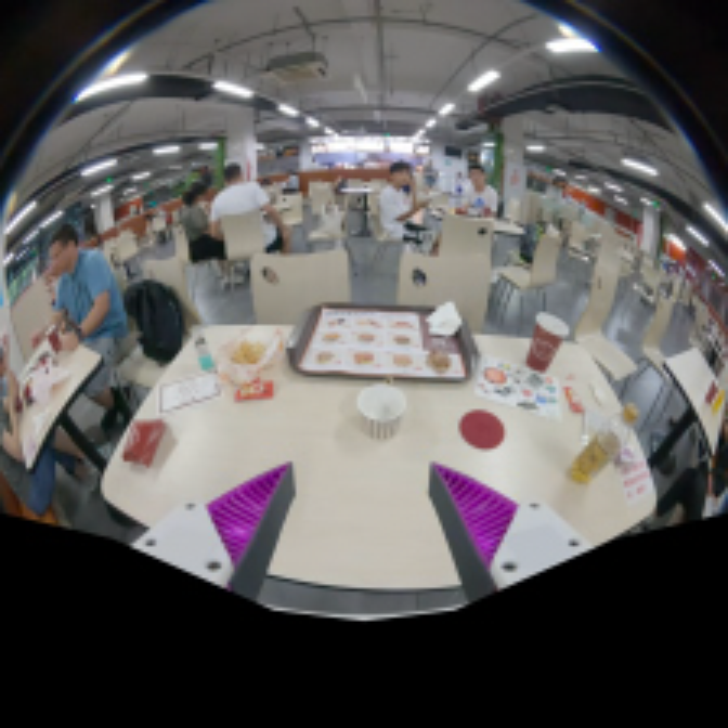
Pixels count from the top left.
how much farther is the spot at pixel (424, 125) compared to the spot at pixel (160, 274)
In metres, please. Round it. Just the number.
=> 4.17
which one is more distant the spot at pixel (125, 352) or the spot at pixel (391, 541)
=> spot at pixel (125, 352)
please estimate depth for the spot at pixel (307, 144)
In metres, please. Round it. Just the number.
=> 5.64
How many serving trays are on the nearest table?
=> Just one.
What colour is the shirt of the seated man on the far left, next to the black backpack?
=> His shirt is blue.
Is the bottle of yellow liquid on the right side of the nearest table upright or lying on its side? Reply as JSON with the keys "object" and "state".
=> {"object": "bottle of yellow liquid", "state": "upright"}
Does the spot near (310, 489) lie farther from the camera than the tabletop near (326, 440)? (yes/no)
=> no
